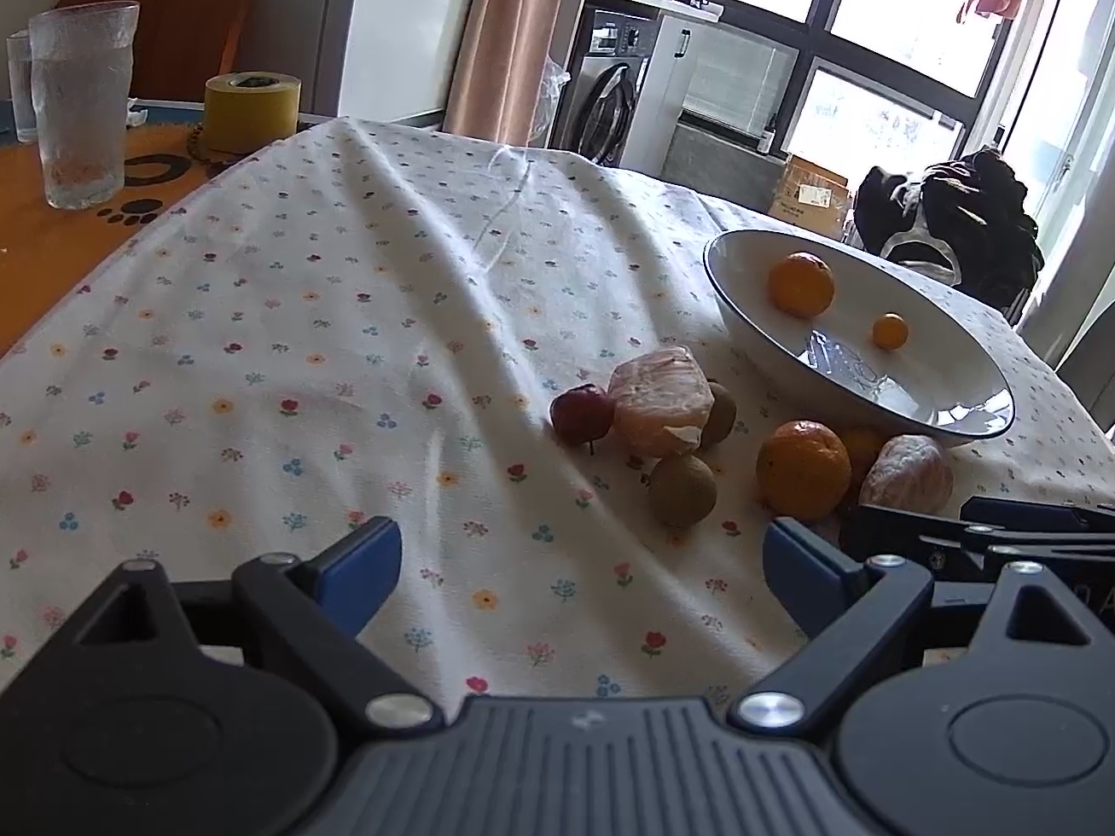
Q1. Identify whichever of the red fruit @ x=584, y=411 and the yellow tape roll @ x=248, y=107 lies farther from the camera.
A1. The yellow tape roll

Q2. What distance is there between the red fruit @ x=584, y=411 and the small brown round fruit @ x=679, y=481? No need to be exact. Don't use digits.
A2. Four centimetres

